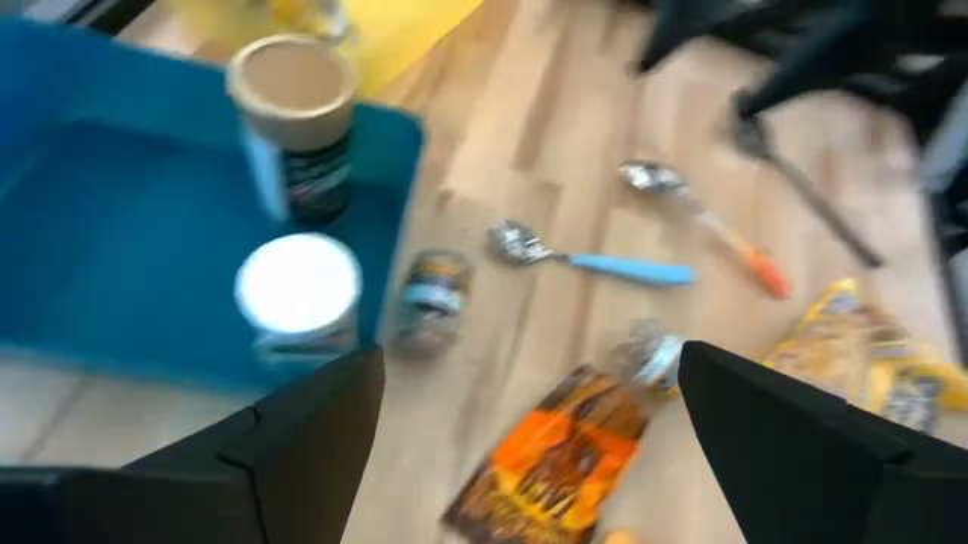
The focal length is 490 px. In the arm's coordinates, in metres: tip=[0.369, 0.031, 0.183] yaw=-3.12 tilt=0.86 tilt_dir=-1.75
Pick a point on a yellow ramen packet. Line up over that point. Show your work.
Yellow ramen packet: at (849, 349)
Where the gripper would land: (432, 469)
Error right in the image ≈ 0.276 m
Error up in the image ≈ 0.075 m
Image right, in the arm's axes = (cos(yaw), sin(yaw)) = (cos(-3.12), sin(-3.12)) = (-1.000, -0.022)
Image up, in the arm's axes = (-sin(yaw), cos(yaw)) = (0.022, -1.000)
Move = error right × image right + error up × image up = 0.276 × (-1.000, -0.022) + 0.075 × (0.022, -1.000) = (-0.274, -0.081) m
New position = tip + move = (0.369, 0.031) + (-0.274, -0.081) = (0.095, -0.050) m
Length of the move = √((-0.274)² + (-0.081)²) = 0.286 m
Already lined up (within 0.02 m)? 0.286 ≥ 0.02, so no
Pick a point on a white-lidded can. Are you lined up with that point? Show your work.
White-lidded can: at (297, 278)
Where the gripper would land: (432, 469)
Error right in the image ≈ -0.070 m
Error up in the image ≈ 0.058 m
Image right, in the arm's axes = (cos(yaw), sin(yaw)) = (cos(-3.12), sin(-3.12)) = (-1.000, -0.022)
Image up, in the arm's axes = (-sin(yaw), cos(yaw)) = (0.022, -1.000)
Move = error right × image right + error up × image up = -0.070 × (-1.000, -0.022) + 0.058 × (0.022, -1.000) = (0.071, -0.056) m
New position = tip + move = (0.369, 0.031) + (0.071, -0.056) = (0.440, -0.025) m
Length of the move = √(0.071² + (-0.056)²) = 0.090 m
Lined up (within 0.02 m)? 0.090 ≥ 0.02, so no
